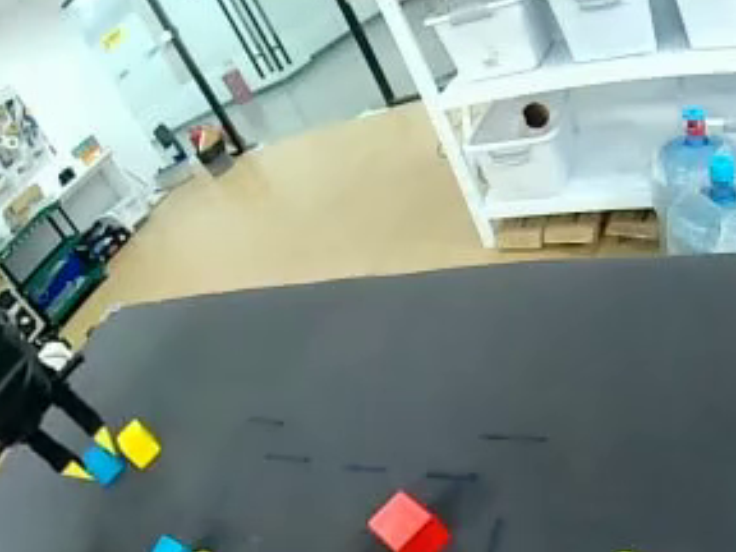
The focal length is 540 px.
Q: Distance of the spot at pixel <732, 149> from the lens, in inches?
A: 41 inches.
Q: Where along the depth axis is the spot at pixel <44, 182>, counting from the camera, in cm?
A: 439 centimetres.
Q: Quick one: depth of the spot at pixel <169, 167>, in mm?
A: 5027 millimetres.
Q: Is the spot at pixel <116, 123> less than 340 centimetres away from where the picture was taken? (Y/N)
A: N.
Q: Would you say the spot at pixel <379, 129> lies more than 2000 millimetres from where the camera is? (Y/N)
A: Y.
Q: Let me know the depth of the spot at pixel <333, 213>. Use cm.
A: 269 centimetres.
